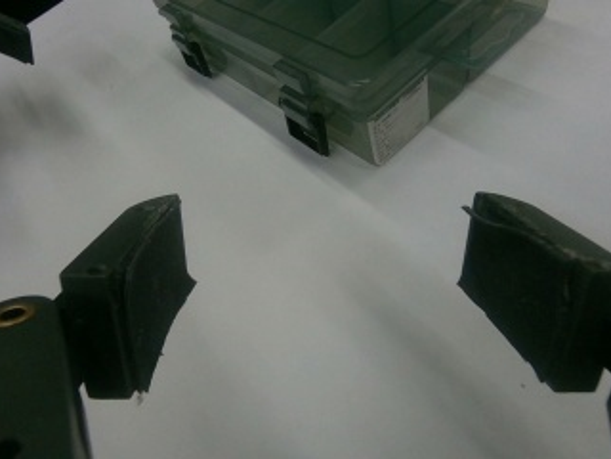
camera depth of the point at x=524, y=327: 8.4 cm
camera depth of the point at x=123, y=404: 16.6 cm
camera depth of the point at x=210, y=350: 16.8 cm
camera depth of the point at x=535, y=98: 19.1 cm
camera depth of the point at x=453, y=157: 18.6 cm
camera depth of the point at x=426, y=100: 18.5 cm
